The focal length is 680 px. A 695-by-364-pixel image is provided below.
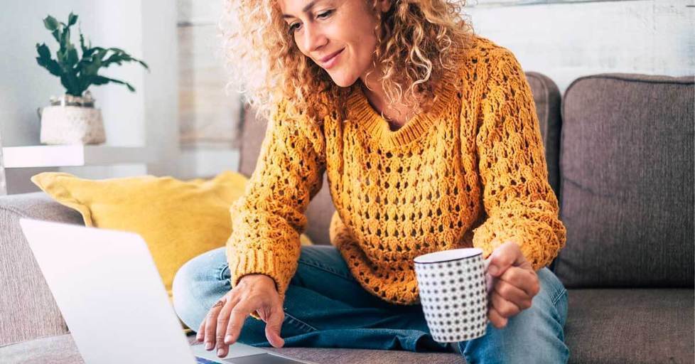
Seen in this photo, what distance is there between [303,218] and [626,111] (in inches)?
30.0

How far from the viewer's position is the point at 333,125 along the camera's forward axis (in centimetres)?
126

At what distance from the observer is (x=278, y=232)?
117 cm

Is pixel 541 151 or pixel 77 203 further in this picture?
pixel 77 203

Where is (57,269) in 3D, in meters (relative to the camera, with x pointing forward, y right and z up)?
(0.87, -0.37, -0.11)

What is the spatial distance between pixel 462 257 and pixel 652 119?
908mm

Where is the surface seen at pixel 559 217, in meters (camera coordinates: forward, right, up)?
(1.53, 0.48, -0.08)

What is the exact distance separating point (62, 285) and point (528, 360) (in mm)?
624

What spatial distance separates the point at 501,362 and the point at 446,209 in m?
0.30

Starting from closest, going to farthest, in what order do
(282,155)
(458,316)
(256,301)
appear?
(458,316), (256,301), (282,155)

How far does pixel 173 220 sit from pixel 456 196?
649 millimetres

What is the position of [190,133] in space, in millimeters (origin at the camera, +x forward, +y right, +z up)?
(2244, -523, 162)

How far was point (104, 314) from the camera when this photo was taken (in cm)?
83

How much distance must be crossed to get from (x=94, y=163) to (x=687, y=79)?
1379 mm

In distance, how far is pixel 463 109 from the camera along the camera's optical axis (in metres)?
1.15

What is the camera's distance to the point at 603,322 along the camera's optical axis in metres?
1.21

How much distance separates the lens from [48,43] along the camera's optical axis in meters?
1.65

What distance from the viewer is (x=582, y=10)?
176 cm

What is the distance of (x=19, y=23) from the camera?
5.08ft

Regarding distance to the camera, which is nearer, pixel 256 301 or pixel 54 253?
pixel 54 253

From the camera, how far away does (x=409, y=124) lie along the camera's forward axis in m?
1.18

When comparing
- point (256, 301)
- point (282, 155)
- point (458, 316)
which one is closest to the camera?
point (458, 316)

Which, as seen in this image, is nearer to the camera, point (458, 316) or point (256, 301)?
point (458, 316)
